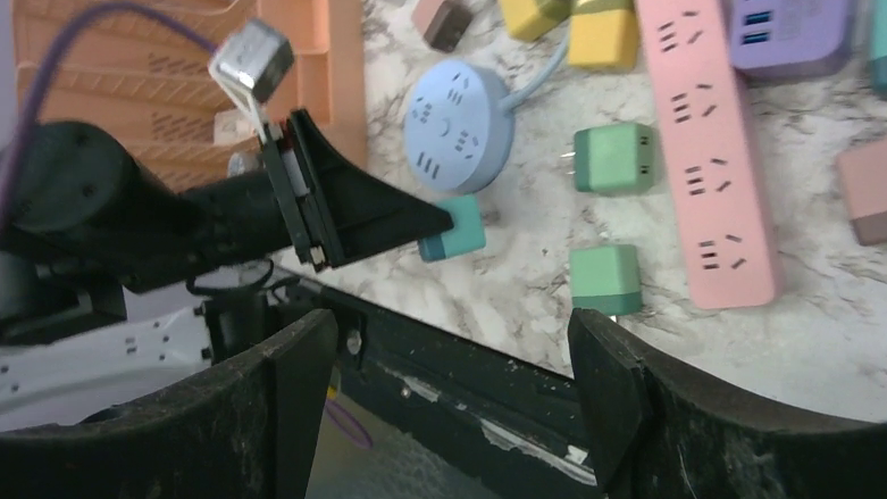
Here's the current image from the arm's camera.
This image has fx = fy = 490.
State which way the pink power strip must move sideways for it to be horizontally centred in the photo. left
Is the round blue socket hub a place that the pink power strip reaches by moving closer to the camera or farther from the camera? farther
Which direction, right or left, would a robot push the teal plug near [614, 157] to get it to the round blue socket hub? left
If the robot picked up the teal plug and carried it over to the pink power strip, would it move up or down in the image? down
